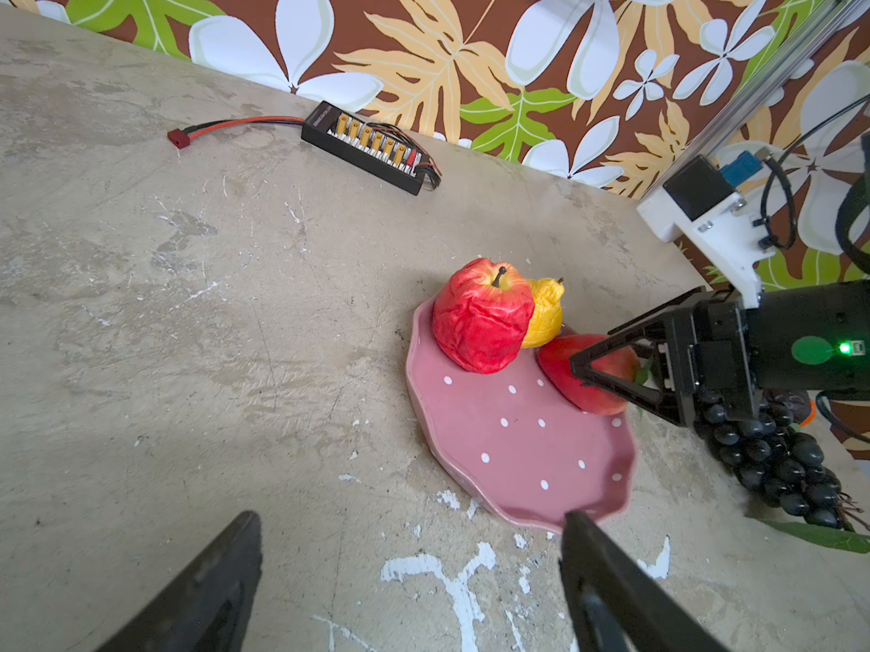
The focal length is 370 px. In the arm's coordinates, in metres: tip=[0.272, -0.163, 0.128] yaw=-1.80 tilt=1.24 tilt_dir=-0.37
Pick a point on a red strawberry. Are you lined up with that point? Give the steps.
Red strawberry: at (560, 361)
Where the gripper would land, going straight down: (316, 603)
Offset right in the picture ≈ 0.162 m
Offset up in the picture ≈ 0.154 m
Picture right, in the arm's axes = (cos(yaw), sin(yaw)) = (cos(-1.80), sin(-1.80)) = (-0.227, -0.974)
Picture up, in the arm's axes = (-sin(yaw), cos(yaw)) = (0.974, -0.227)
Move = offset right × picture right + offset up × picture up = 0.162 × (-0.227, -0.974) + 0.154 × (0.974, -0.227) = (0.113, -0.193) m
Target = tip + move = (0.272, -0.163) + (0.113, -0.193) = (0.385, -0.356) m
Distance to move = √(0.113² + (-0.193)²) = 0.224 m
Lined up (within 0.02 m)? 0.224 ≥ 0.02, so no
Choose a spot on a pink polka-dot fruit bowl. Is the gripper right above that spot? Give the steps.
Pink polka-dot fruit bowl: at (515, 449)
Where the gripper would land, going straight down: (316, 603)
Offset right in the picture ≈ 0.122 m
Offset up in the picture ≈ 0.088 m
Picture right, in the arm's axes = (cos(yaw), sin(yaw)) = (cos(-1.80), sin(-1.80)) = (-0.227, -0.974)
Picture up, in the arm's axes = (-sin(yaw), cos(yaw)) = (0.974, -0.227)
Move = offset right × picture right + offset up × picture up = 0.122 × (-0.227, -0.974) + 0.088 × (0.974, -0.227) = (0.058, -0.139) m
Target = tip + move = (0.272, -0.163) + (0.058, -0.139) = (0.330, -0.302) m
Distance to move = √(0.058² + (-0.139)²) = 0.151 m
Lined up (within 0.02 m)? 0.151 ≥ 0.02, so no
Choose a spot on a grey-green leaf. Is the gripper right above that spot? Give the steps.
Grey-green leaf: at (822, 536)
Where the gripper would land, going straight down: (316, 603)
Offset right in the picture ≈ 0.397 m
Offset up in the picture ≈ 0.057 m
Picture right, in the arm's axes = (cos(yaw), sin(yaw)) = (cos(-1.80), sin(-1.80)) = (-0.227, -0.974)
Picture up, in the arm's axes = (-sin(yaw), cos(yaw)) = (0.974, -0.227)
Move = offset right × picture right + offset up × picture up = 0.397 × (-0.227, -0.974) + 0.057 × (0.974, -0.227) = (-0.035, -0.400) m
Target = tip + move = (0.272, -0.163) + (-0.035, -0.400) = (0.237, -0.563) m
Distance to move = √((-0.035)² + (-0.400)²) = 0.402 m
Lined up (within 0.02 m)? 0.402 ≥ 0.02, so no
